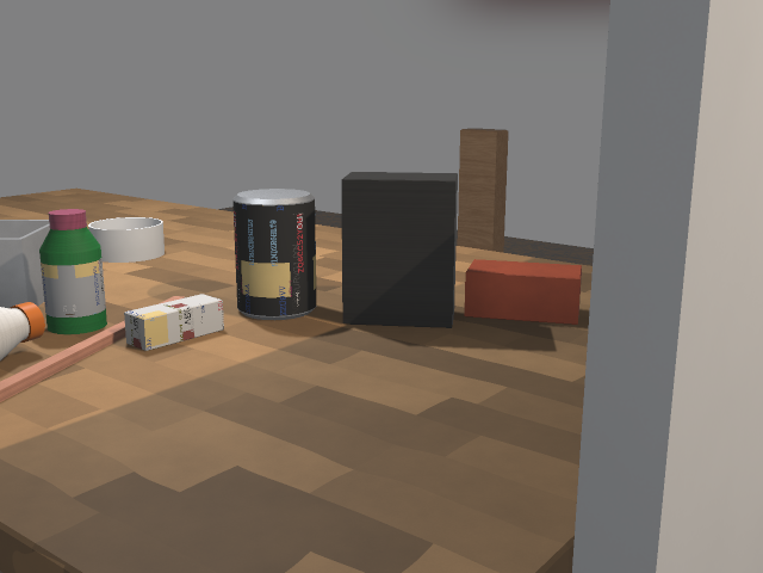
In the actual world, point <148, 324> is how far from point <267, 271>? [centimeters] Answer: 12.0
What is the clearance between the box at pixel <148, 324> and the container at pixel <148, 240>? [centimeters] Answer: 27.9
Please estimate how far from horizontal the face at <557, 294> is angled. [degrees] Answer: 90
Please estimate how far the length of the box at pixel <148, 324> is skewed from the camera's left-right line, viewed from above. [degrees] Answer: 48
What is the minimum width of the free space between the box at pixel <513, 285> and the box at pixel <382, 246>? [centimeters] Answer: 1.0
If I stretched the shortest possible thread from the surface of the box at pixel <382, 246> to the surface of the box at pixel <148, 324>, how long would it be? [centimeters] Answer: 10.4
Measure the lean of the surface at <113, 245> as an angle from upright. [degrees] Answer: 0
